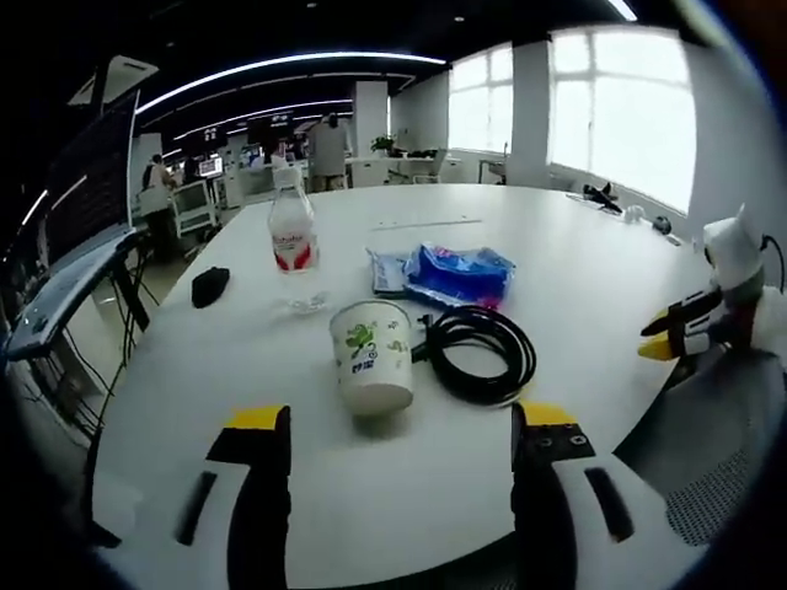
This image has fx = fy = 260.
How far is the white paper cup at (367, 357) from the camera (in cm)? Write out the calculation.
Real size ≈ 5.6 cm
Edges: (336, 358), (409, 356)
Size in the image = √((409 − 336)² + (358 − 356)²) = 73 px
Depth = focal length × real size / size in the image = 260 × 5.6 / 73 = 19.9 cm
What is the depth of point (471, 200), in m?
0.854
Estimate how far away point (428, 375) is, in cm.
23.3
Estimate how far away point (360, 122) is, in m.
4.896
